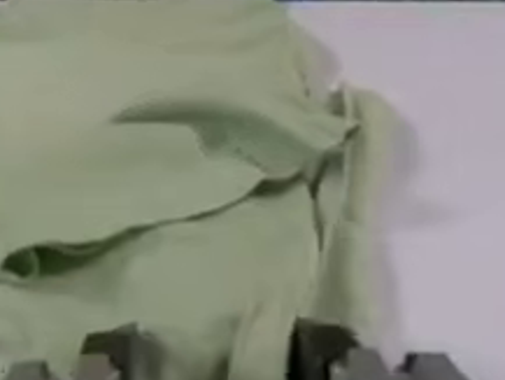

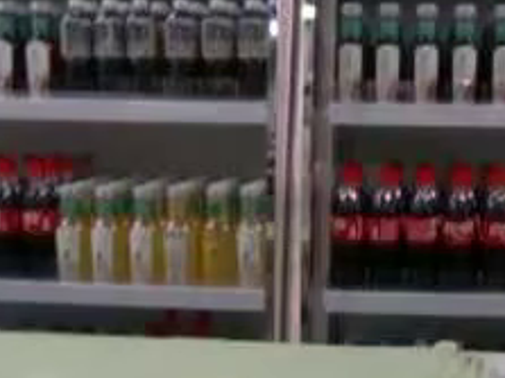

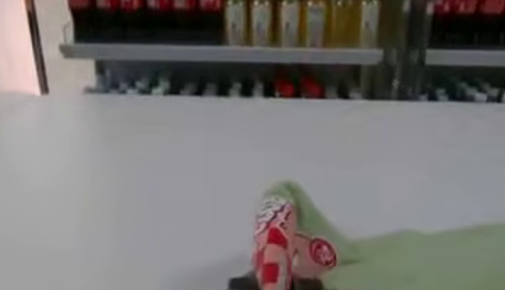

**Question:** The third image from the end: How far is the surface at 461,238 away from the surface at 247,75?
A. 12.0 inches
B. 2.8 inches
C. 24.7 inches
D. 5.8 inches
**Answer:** D

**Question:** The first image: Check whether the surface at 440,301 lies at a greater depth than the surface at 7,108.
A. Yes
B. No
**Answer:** B

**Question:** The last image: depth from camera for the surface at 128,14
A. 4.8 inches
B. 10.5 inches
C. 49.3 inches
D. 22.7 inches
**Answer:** C

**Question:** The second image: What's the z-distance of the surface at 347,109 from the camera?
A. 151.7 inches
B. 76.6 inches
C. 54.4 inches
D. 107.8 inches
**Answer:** C

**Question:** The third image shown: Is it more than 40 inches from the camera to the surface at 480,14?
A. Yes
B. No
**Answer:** A

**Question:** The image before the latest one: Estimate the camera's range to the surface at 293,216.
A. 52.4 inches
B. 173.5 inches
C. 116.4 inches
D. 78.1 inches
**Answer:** A

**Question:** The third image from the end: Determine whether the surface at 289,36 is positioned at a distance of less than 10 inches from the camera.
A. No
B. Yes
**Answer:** A

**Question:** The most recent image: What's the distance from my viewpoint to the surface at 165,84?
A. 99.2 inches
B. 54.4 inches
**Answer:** B

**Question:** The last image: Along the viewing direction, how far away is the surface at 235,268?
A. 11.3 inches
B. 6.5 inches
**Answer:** A

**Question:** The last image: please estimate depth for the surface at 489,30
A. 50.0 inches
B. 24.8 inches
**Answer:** A

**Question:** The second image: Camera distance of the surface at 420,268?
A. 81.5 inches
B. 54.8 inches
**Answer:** B

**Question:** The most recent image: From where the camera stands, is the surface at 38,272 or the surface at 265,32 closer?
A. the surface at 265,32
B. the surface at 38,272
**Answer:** B

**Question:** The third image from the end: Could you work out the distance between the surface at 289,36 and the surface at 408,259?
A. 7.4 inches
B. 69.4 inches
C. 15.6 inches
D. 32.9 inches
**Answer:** A

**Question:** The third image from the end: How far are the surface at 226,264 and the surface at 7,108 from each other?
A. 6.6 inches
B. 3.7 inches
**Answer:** A

